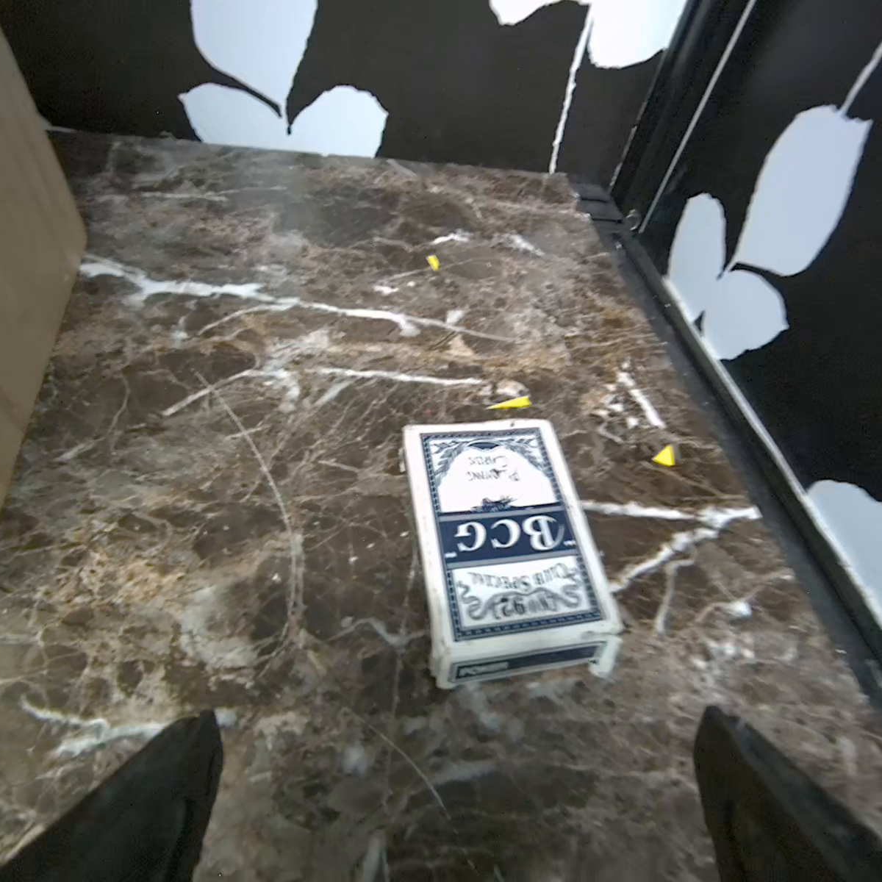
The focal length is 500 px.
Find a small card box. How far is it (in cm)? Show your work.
Location: (525, 611)
Edges: (496, 421), (529, 671)
Size in pixels = √((529 − 496)² + (671 − 421)²) = 252 px
Real size ≈ 9.3 cm
Distance = focal length × real size ÷ size in pixels = 500 × 9.3 ÷ 252 = 18.5 cm
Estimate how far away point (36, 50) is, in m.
0.309
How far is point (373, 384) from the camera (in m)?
0.241
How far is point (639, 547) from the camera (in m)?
0.215
